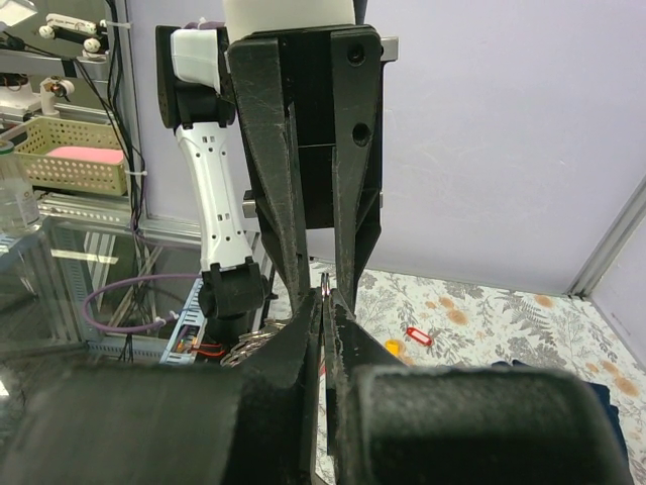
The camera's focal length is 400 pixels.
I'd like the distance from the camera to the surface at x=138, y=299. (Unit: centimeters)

Somewhere near 66.8 cm.

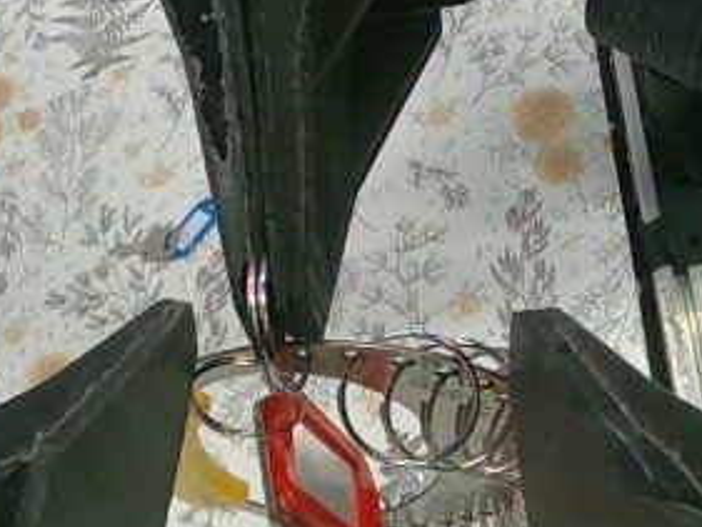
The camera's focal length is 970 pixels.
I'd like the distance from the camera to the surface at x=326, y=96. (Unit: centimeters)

Somewhere near 15.1 cm.

